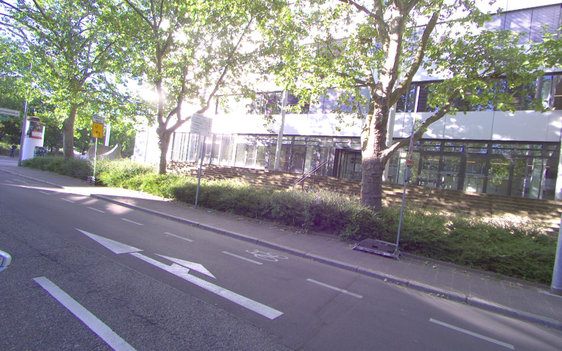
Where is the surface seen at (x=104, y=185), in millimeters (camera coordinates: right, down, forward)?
(-9267, 88, 15037)

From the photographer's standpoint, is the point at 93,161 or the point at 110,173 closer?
the point at 110,173

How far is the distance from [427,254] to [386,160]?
277 cm

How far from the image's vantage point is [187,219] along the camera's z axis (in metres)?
9.20

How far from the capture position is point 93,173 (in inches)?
615

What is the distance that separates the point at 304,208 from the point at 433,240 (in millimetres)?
3656

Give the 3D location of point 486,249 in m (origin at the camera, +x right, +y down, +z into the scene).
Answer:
(4.90, 1.52, 6.92)

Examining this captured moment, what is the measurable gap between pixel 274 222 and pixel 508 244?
637cm

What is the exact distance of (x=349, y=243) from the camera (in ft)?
26.5

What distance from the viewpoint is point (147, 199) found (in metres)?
12.3

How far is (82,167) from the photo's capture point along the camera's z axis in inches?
650

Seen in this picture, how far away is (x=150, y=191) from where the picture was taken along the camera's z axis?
1324 centimetres

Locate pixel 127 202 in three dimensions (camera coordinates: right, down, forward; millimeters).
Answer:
(-5922, 705, 11051)

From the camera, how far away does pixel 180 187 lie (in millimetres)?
12375

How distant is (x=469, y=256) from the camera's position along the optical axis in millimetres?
6822

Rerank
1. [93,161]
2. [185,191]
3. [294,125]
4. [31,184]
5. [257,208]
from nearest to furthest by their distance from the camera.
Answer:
[257,208], [185,191], [31,184], [93,161], [294,125]

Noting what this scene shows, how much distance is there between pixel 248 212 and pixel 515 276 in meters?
7.63

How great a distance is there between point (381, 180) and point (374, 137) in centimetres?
127

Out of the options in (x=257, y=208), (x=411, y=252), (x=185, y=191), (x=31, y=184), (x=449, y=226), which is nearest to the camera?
(x=411, y=252)

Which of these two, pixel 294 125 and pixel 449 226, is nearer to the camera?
pixel 449 226

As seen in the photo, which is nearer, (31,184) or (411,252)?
(411,252)

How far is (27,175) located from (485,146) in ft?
99.0

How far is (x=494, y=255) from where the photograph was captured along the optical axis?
260 inches
